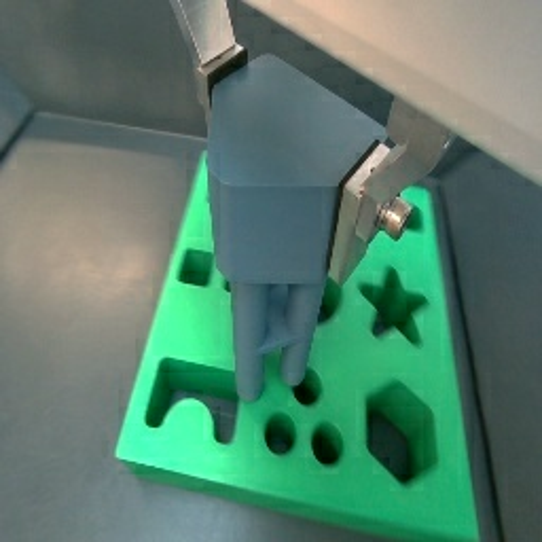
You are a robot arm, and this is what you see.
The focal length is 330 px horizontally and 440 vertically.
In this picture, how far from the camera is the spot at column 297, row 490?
20.7 cm
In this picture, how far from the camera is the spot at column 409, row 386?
24.0 cm
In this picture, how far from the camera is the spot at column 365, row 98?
37.9 cm
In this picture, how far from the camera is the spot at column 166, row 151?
41.9 cm
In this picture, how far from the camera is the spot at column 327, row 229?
12.3 cm
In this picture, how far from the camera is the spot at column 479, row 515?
24.9 cm
